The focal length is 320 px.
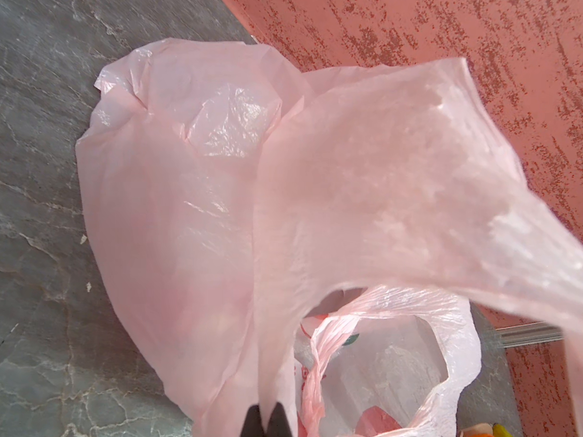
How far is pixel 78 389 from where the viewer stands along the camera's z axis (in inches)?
6.48

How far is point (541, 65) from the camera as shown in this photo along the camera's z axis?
45.3 centimetres

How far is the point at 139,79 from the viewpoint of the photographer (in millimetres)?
230

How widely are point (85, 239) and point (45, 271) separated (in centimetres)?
2.9

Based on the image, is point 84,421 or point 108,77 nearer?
point 84,421

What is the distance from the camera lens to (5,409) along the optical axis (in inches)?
5.53

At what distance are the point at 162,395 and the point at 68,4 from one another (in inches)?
11.35

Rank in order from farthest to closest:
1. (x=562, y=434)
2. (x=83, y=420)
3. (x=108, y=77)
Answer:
1. (x=562, y=434)
2. (x=108, y=77)
3. (x=83, y=420)

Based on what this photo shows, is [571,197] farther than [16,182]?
Yes

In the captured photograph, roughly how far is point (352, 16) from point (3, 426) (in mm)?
507

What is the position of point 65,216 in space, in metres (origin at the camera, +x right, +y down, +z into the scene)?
(-0.143, -0.001, 0.193)

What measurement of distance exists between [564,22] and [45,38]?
538 mm

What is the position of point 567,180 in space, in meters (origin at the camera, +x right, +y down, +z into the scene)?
(0.434, -0.054, 0.556)

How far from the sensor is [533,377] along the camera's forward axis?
0.798 metres

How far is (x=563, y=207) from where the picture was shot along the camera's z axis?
0.591 m

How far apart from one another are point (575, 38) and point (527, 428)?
74.0 cm

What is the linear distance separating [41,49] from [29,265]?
5.93 inches

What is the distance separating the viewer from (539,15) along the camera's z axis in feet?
1.372

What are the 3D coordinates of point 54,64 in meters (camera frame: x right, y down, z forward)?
(-0.171, -0.104, 0.226)

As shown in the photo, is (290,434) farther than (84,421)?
No

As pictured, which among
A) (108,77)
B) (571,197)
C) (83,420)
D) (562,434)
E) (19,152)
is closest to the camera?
(83,420)

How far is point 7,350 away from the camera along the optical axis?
149 millimetres

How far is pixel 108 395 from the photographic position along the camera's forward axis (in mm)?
174
